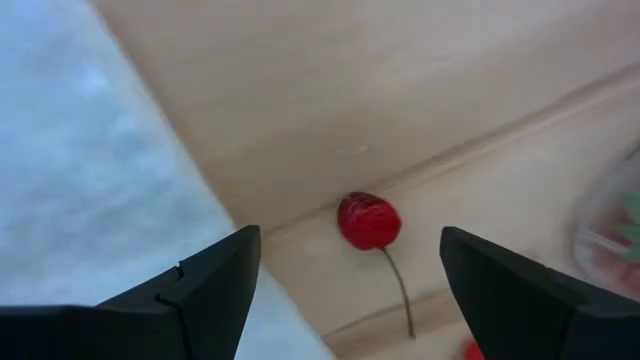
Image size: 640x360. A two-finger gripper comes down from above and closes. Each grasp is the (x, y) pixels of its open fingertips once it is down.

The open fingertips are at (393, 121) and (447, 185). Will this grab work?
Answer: No

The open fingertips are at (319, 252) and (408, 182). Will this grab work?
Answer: Yes

